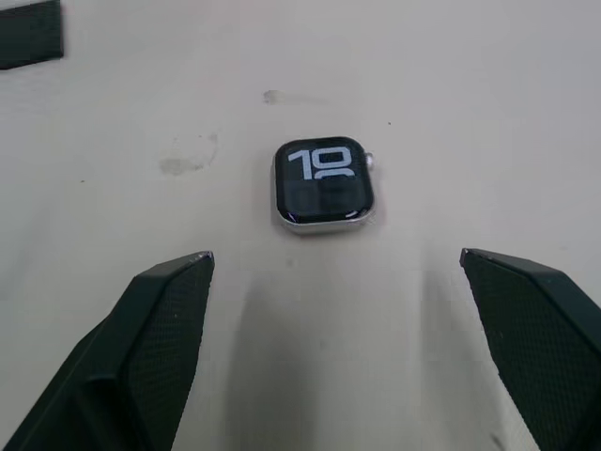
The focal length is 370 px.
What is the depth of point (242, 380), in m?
0.112
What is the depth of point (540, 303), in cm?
6.9
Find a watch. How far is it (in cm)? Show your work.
Location: (322, 183)
Endpoints: (273, 188), (370, 181)
Size in the image = sqrt((370 - 273)**2 + (188 - 181)**2) = 97 px
Physical size ~ 3.5 cm
Distance = focal length * physical size / size in the image = 370 * 3.5 / 97 = 13.4 cm
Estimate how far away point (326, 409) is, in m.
0.108
